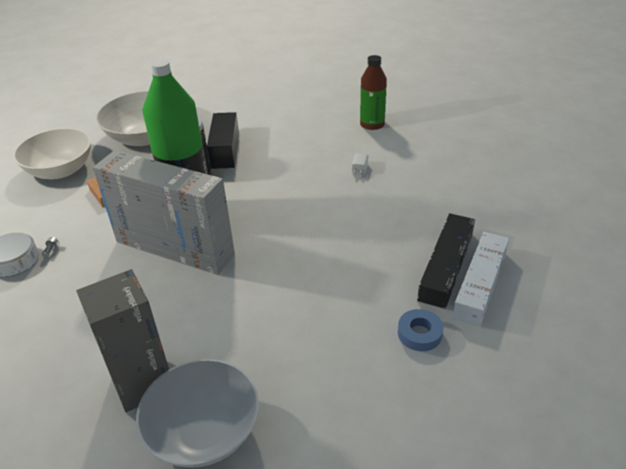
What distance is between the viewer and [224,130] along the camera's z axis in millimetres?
1304

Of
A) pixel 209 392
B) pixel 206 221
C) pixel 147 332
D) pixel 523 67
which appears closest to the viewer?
pixel 147 332

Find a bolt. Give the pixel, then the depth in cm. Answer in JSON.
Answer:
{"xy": [50, 246], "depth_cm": 110.0}

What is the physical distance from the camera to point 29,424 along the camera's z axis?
84.2 cm

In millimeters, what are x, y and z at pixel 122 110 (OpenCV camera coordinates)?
(-441, -287, 1428)

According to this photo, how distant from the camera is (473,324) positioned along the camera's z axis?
0.948 metres

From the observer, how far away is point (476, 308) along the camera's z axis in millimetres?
926

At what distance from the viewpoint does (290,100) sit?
1509 mm

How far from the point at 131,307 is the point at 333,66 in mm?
1076

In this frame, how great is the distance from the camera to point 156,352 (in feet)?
2.675

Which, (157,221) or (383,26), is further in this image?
(383,26)

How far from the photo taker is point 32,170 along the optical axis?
1.229 meters

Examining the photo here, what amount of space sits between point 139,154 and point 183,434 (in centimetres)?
72.0

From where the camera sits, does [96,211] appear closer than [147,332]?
No

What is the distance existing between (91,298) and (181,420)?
0.210 m

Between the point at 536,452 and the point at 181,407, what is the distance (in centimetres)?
47.1

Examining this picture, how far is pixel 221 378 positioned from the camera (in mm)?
856

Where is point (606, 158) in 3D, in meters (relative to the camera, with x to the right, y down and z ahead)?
(0.606, -0.158, 1.277)

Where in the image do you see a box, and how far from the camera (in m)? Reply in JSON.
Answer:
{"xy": [167, 210], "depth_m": 1.003}
